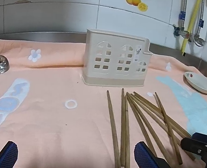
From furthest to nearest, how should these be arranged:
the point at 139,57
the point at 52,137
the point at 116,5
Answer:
the point at 116,5 → the point at 139,57 → the point at 52,137

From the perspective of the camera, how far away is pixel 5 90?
0.967 ft

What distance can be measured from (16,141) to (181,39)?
765 millimetres

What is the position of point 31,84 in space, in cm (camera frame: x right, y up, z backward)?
(-18.3, 0.3, -33.9)

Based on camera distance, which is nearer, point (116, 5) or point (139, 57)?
point (139, 57)

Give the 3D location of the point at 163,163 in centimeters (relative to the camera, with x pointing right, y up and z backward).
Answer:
(4.1, -4.8, -7.8)

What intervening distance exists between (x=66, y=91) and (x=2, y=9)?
1.214ft

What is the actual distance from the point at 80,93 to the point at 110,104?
0.248ft

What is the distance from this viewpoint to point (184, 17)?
53.7cm

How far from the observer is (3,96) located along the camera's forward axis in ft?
0.89

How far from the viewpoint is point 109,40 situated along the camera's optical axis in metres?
0.34

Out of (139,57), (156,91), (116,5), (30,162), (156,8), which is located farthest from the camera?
(156,8)

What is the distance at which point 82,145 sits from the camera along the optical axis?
0.20m

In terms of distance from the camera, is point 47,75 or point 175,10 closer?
point 47,75

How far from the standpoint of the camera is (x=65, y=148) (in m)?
0.19

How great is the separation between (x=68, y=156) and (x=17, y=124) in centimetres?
10.8

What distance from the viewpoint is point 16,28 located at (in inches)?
16.03

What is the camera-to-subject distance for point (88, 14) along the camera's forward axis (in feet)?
1.54

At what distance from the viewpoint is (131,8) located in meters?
0.50

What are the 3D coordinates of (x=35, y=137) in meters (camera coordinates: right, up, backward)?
(-0.105, -0.082, -0.196)

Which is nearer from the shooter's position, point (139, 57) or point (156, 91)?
point (139, 57)

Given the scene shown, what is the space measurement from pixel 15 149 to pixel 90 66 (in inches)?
11.68

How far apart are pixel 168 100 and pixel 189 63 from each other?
0.43m
